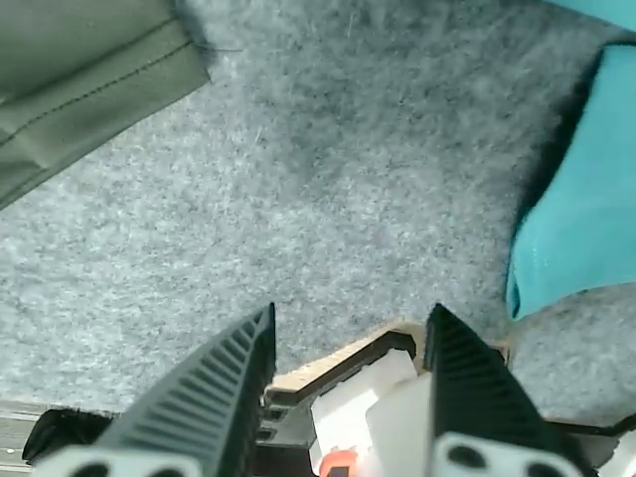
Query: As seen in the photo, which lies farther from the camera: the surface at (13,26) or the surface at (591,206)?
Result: surface at (591,206)
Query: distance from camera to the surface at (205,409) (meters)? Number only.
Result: 0.086
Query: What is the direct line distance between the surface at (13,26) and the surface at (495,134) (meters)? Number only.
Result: 0.149
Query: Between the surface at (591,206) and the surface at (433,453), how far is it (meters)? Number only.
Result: 0.147
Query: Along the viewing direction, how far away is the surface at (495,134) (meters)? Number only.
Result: 0.158
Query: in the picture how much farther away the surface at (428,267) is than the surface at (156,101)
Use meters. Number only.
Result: 0.063
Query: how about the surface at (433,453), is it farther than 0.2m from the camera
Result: no
